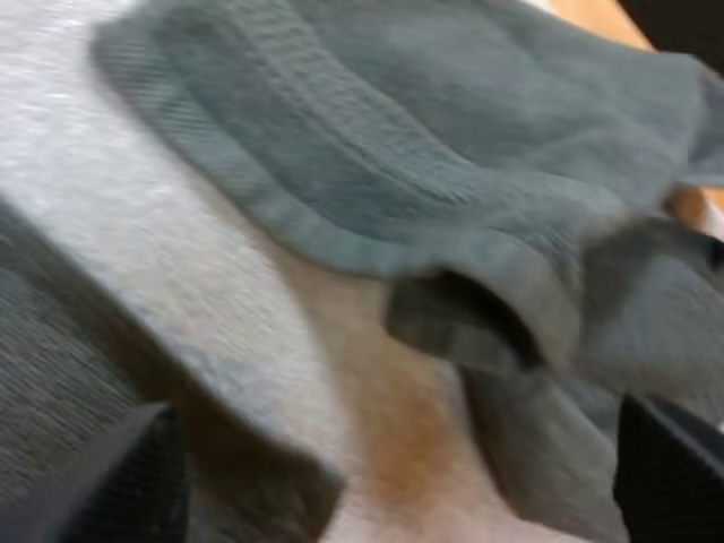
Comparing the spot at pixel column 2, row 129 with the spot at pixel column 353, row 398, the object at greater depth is the spot at pixel column 353, row 398.
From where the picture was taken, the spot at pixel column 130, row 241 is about 23 cm away.
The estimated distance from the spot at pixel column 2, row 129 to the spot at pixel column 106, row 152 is 3 cm.
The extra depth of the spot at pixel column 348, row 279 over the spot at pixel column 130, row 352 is 5 cm.
